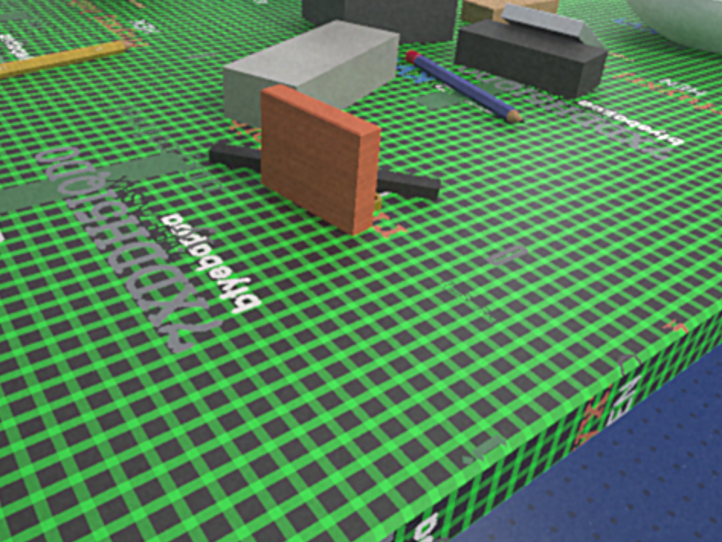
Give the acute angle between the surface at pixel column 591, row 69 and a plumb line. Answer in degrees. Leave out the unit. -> 1
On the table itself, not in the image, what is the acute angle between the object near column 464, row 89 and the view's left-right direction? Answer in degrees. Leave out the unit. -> 62
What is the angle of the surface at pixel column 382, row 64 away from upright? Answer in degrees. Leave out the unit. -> 0
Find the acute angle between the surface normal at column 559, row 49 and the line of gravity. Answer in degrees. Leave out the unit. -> 2
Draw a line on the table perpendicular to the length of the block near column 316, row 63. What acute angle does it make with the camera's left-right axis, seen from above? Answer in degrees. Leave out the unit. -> 25
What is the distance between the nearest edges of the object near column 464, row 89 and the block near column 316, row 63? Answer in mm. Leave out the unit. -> 23
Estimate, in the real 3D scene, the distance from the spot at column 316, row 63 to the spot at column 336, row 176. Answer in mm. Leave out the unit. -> 128
